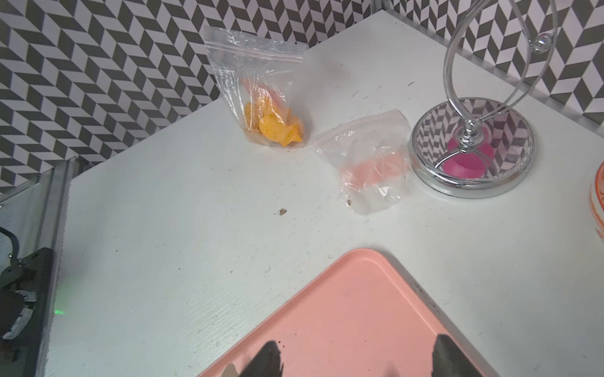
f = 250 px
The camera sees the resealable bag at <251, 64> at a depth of 0.407 m.
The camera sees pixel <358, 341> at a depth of 0.231 m.
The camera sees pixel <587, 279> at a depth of 0.200 m.
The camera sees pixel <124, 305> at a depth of 0.344 m.
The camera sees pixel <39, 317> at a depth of 0.378 m.
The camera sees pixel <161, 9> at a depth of 0.525 m.
